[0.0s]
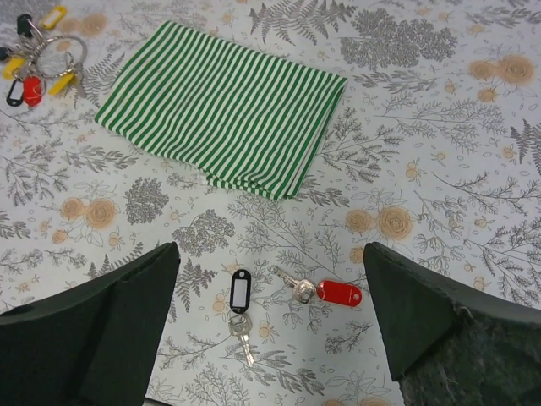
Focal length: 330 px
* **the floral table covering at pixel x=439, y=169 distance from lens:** 0.393 m
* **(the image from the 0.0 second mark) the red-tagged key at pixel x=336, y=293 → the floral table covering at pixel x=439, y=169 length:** 0.194 m
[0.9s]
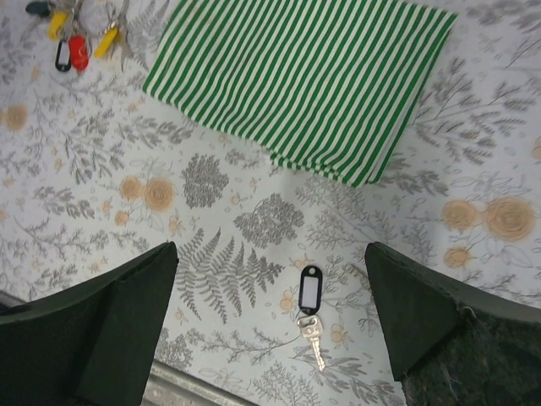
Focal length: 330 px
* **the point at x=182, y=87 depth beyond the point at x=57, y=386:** 0.295 m
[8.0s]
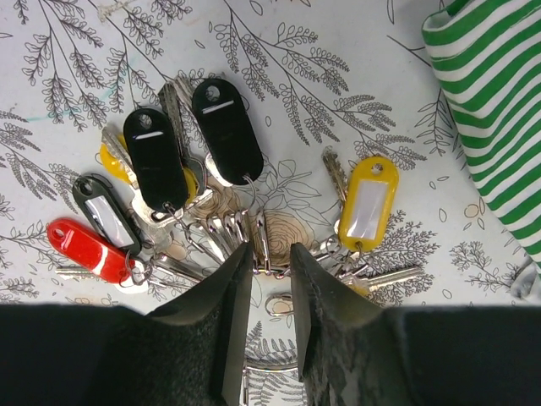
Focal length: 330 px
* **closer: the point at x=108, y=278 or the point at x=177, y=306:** the point at x=177, y=306
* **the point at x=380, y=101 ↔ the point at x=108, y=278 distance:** 0.166 m
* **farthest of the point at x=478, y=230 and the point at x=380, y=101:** the point at x=478, y=230
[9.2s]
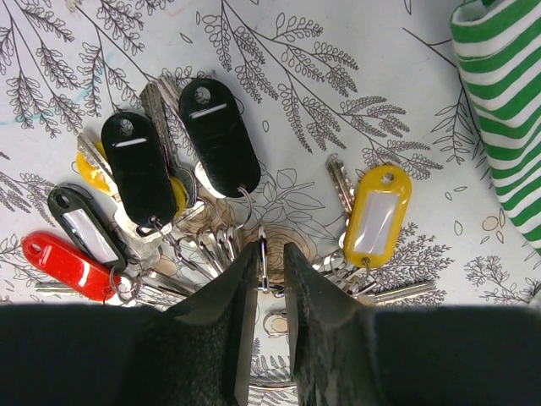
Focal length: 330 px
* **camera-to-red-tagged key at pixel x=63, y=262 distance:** 0.159 m
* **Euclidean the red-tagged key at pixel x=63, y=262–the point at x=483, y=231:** 0.199 m
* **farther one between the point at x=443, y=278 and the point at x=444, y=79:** the point at x=443, y=278
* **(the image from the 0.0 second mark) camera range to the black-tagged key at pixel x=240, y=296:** 0.369 m
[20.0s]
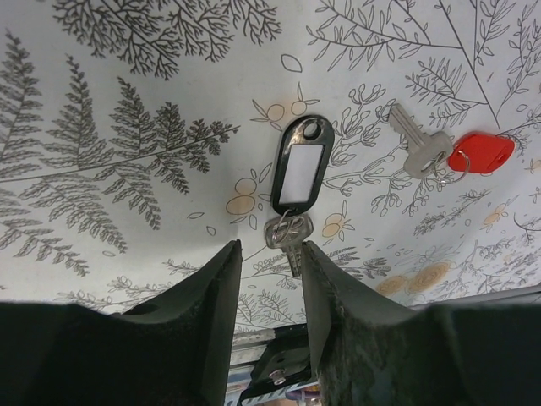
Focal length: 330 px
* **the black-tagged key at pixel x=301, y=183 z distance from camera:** 0.144 m
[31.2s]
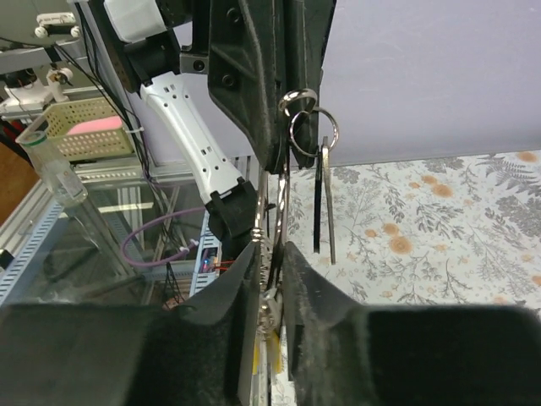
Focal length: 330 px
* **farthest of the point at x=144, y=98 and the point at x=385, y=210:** the point at x=385, y=210
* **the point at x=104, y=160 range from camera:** 0.881 m
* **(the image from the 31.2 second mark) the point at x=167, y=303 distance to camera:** 0.542 m
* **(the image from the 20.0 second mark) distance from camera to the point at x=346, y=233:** 0.184 m
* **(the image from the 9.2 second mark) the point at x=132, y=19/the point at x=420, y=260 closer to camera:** the point at x=132, y=19
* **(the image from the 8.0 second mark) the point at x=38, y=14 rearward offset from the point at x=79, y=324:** 0.100 m
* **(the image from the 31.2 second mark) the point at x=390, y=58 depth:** 0.676 m
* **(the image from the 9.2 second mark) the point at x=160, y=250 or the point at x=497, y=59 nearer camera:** the point at x=497, y=59
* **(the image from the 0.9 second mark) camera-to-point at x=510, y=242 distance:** 0.291 m
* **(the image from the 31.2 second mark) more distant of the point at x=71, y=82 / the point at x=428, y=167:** the point at x=71, y=82
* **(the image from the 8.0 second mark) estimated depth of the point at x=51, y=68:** 0.142 m
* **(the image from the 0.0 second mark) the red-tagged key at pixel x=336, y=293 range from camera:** 0.358 m
